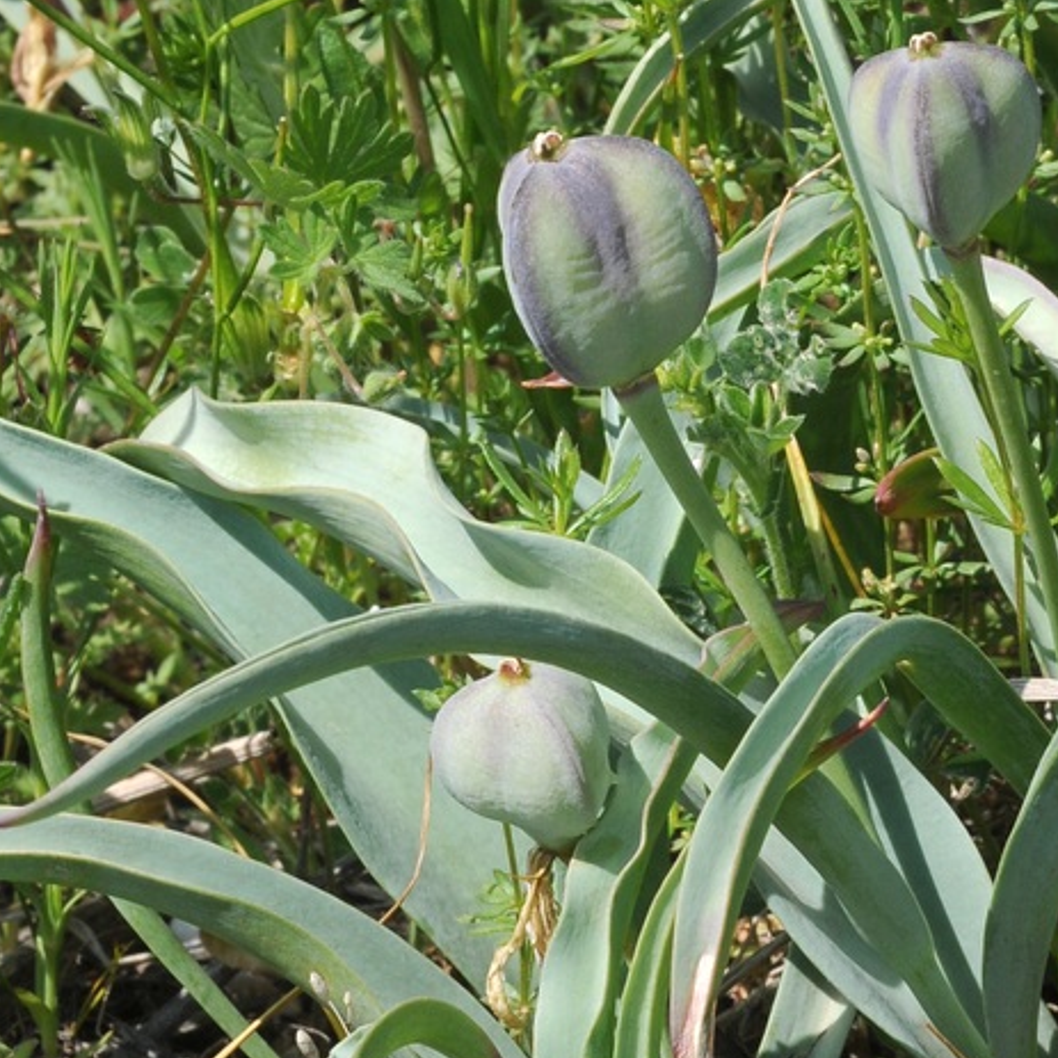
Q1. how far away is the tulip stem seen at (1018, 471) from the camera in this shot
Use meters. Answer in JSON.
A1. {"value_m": 0.485}

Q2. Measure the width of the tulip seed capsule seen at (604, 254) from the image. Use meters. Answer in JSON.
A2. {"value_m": 0.025}

